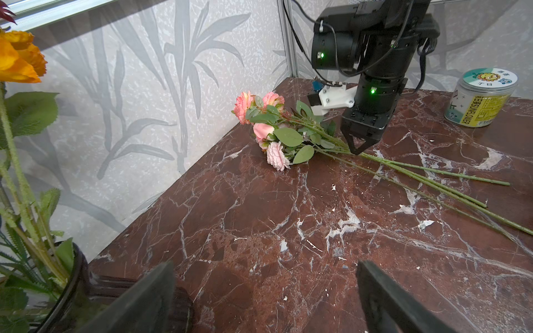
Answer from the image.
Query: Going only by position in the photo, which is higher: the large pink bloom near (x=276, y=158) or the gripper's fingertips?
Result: the large pink bloom near (x=276, y=158)
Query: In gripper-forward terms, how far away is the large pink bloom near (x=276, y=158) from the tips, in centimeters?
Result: 33.7
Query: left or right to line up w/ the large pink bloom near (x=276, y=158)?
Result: right
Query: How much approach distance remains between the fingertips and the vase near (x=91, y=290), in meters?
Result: 0.059
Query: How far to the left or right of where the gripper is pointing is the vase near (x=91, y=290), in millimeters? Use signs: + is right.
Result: -187
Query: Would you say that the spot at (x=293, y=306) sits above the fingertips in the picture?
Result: no
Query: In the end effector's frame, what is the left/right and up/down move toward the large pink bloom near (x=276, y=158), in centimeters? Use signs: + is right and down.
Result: 2.6, 9.7
